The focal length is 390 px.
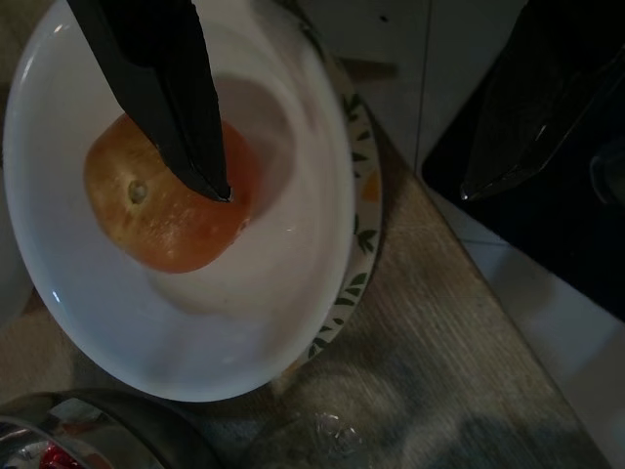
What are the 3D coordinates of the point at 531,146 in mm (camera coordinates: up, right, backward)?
(19, 45, -78)

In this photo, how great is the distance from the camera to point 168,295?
7.63 inches

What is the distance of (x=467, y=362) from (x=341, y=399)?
6.3 cm

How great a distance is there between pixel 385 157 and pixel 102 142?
0.377 ft

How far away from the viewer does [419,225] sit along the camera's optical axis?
16.3cm

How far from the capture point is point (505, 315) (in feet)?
0.526

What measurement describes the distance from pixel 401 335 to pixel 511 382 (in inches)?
1.86

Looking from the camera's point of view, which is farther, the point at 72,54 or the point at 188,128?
the point at 72,54

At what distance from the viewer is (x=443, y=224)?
161 millimetres

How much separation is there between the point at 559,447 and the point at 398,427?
65 millimetres

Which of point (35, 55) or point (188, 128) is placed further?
point (35, 55)

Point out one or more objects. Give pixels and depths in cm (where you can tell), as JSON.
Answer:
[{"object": "white bowl", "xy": [244, 333], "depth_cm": 17.3}, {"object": "leaf-patterned plate", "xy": [365, 209]}, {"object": "orange fruit", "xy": [161, 209], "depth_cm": 14.5}]

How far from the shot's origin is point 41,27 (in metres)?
0.149

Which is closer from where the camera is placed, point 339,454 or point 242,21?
point 242,21

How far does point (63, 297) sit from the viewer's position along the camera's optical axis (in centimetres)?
17.0

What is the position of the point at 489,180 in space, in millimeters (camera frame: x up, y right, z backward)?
(14, 42, -91)

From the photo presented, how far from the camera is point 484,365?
160 mm

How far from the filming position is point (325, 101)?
0.129m
